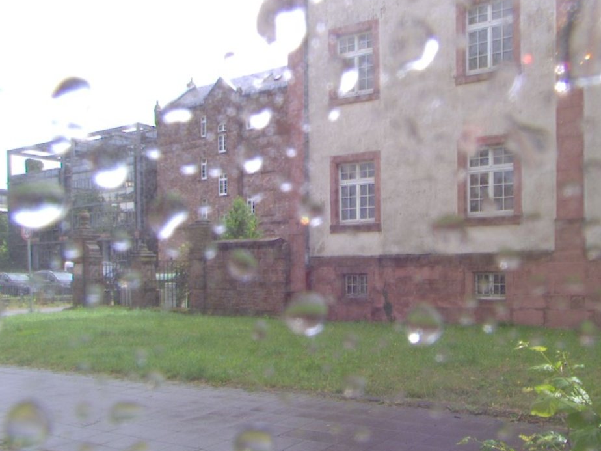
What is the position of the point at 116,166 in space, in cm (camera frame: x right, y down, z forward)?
(-1994, -611, 7290)

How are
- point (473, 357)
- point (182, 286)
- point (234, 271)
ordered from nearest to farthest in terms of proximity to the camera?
point (473, 357)
point (234, 271)
point (182, 286)

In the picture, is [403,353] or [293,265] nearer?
[403,353]

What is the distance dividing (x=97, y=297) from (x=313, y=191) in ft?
33.6

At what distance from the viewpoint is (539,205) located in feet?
46.8

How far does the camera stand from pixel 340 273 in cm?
1738

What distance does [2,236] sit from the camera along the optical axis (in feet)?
272

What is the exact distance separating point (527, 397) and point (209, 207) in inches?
2298

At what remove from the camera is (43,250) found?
81.8m

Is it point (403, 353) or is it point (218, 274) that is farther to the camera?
point (218, 274)

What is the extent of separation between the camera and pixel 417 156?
16.2 m

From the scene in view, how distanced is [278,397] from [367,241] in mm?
10248

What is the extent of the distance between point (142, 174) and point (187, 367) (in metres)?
64.8

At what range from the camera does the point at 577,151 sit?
45.3ft

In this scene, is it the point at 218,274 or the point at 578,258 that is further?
the point at 218,274

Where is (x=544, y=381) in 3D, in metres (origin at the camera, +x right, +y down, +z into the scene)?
(2.68, 1.63, 6.69)

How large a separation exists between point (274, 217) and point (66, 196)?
3302cm

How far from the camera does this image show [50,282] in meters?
41.3

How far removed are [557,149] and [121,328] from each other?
1019cm

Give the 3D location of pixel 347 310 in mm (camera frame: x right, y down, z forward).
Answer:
(1297, 2211, 17137)

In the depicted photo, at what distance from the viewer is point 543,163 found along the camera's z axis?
14259mm

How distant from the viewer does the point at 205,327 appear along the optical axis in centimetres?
1397

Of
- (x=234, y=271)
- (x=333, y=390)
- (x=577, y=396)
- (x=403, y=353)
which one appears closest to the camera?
(x=577, y=396)
